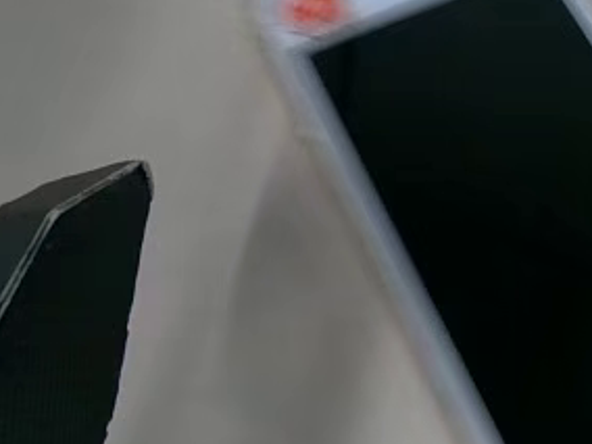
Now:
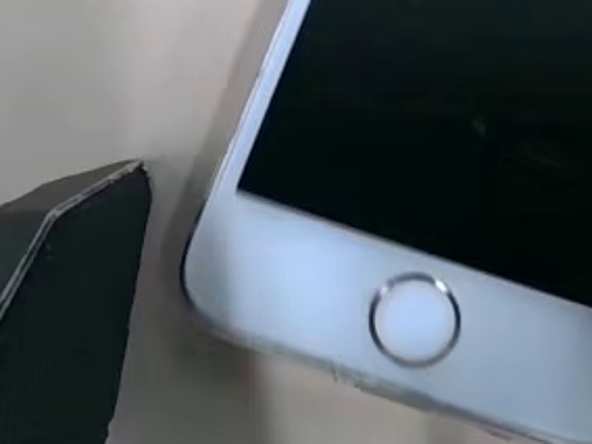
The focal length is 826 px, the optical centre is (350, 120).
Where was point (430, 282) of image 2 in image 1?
moved
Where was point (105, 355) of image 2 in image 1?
on the gripper
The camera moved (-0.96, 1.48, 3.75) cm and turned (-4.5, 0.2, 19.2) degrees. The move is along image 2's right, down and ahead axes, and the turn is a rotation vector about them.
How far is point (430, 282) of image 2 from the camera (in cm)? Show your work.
Match in image 1: it moved, so can't triangulate
Depth by eye ~ 8.9 cm
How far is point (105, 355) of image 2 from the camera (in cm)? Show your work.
Match in image 1: it moves with the camera, so can't triangulate
Depth by eye ~ 7.9 cm
